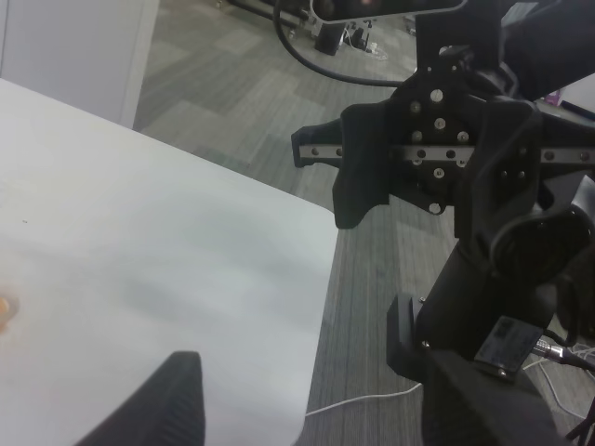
Estimate depth: the point at <442, 261>. Tell me briefly. Answer: 2.2 meters, roughly.
Estimate depth: the point at <130, 95>. Tell me briefly. Answer: 1.5 meters, roughly.
Estimate depth: the point at <457, 67>. Tell me briefly. Answer: 0.3 meters, roughly.
Estimate depth: the point at <102, 311>. Tell me briefly. Answer: 0.4 meters, roughly.
Estimate depth: the point at <367, 371>. Tell me briefly. Answer: 1.5 meters, roughly.
Estimate depth: the point at <207, 294>. Tell me briefly. Answer: 0.5 meters, roughly.
Straight-line distance, the point at <207, 294> to the point at <130, 95>? Tell me briefly. Answer: Roughly 1.1 meters in a straight line.
Depth estimate for the point at <332, 373>, please. Tell me briefly. Answer: Close to 1.5 meters.
